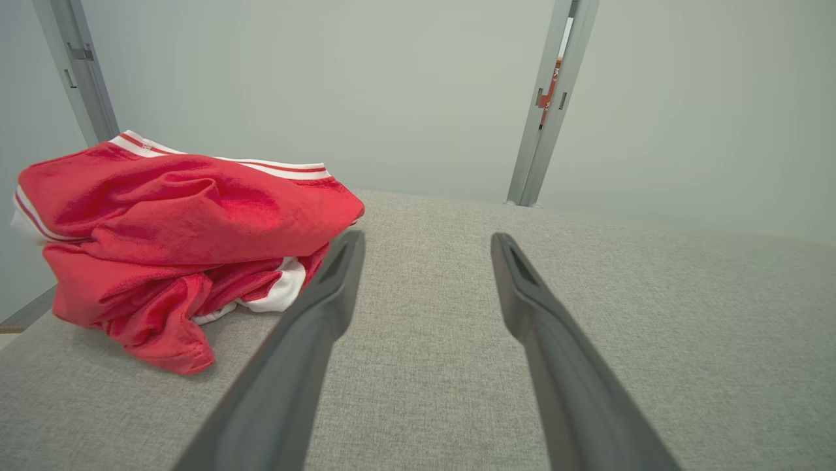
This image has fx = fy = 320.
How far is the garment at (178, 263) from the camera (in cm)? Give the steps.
Actual size: about 14.2 cm
Edges: (160, 367), (197, 154)
Size in the image = sqrt((197 - 160)^2 + (367 - 154)^2) = 216 px
Depth = focal length * actual size / size in the image = 320 * 14.2 / 216 = 21.0 cm
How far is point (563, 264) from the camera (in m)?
0.335
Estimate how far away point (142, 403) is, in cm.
18.8
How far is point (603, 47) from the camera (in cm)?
60.4
